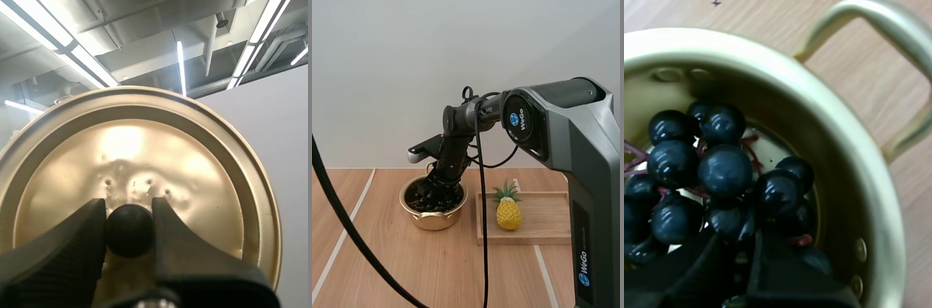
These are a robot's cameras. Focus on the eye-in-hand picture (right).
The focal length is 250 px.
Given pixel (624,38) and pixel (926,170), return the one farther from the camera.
Pixel (926,170)
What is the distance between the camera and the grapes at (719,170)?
93 mm
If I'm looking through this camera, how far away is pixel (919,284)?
153 mm
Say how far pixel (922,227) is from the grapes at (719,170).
134 mm
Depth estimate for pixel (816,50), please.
155 mm
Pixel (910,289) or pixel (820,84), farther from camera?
Pixel (910,289)
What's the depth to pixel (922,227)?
155 mm
